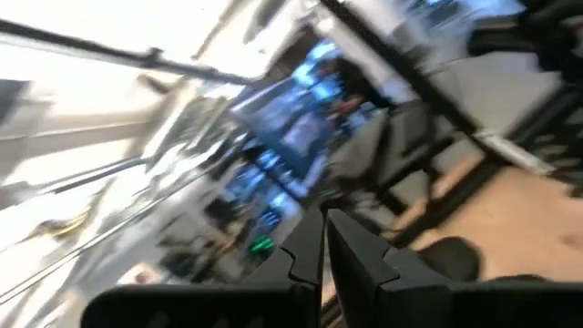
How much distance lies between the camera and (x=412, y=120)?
1.161m

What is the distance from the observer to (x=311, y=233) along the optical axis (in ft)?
0.270

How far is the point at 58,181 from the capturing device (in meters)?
3.346

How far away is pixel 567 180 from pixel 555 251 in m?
0.155

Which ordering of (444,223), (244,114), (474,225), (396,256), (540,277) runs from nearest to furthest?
(396,256)
(540,277)
(474,225)
(444,223)
(244,114)

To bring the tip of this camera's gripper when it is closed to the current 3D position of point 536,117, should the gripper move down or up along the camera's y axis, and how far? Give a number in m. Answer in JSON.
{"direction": "up", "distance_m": 0.134}

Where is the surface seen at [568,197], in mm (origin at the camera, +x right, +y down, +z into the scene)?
(470, 52, 499)

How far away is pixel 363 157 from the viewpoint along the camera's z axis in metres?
1.219

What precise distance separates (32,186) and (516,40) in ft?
13.601

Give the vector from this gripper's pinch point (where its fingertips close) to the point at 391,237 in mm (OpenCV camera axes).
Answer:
(255, 172, 691)

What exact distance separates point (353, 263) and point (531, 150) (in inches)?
31.57

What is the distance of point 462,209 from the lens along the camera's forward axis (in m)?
0.700

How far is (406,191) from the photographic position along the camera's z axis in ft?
3.416

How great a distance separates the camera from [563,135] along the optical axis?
2.117 ft

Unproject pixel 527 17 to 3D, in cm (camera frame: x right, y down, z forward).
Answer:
(49.5, -31.6, 61.8)

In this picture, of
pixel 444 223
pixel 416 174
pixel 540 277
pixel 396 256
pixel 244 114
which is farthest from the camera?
pixel 244 114

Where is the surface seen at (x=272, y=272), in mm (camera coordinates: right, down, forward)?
(-4, 22, 61)

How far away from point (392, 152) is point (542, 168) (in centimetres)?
58.2

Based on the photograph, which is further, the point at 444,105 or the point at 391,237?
the point at 391,237

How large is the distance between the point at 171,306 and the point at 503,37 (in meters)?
0.877

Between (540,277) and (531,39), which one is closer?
(540,277)

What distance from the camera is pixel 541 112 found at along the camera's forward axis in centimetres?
68.4

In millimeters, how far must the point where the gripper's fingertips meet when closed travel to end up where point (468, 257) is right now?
326

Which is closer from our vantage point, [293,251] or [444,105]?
[293,251]

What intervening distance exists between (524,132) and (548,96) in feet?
0.399

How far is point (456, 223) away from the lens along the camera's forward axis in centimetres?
68.4

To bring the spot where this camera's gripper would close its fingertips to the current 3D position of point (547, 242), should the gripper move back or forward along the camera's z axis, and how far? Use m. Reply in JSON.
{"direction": "forward", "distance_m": 0.364}
